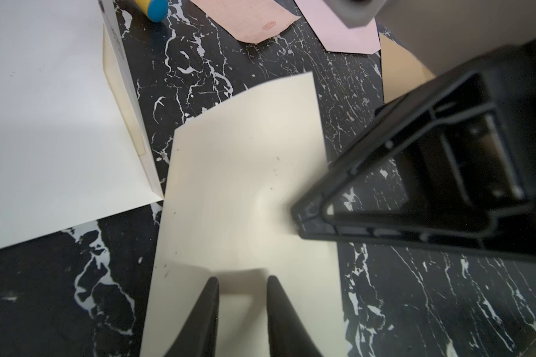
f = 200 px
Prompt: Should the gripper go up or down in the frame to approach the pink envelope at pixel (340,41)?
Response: Up

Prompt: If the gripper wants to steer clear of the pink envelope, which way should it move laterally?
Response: Left

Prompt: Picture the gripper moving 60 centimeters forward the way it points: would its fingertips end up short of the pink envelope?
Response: No

